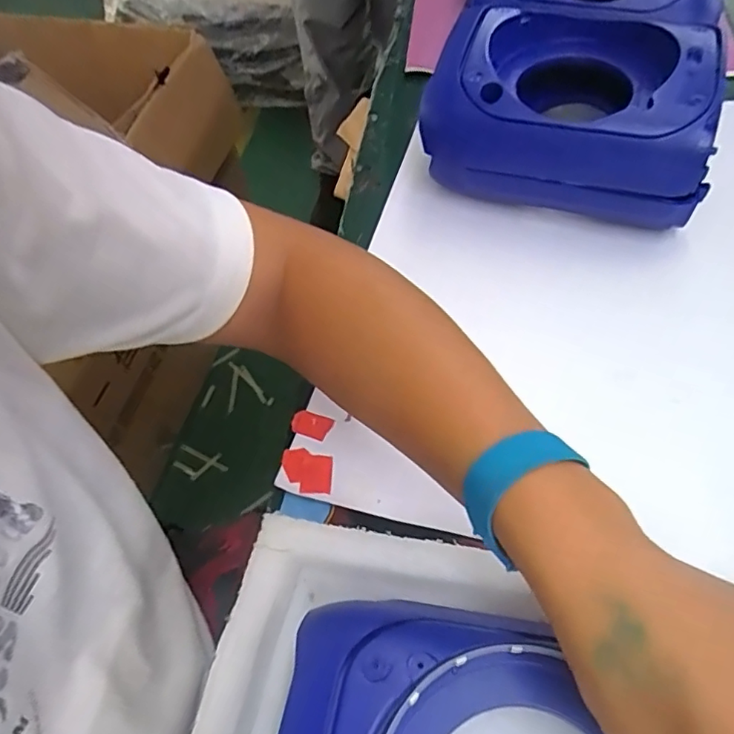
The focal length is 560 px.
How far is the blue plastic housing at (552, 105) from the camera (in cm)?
47.7
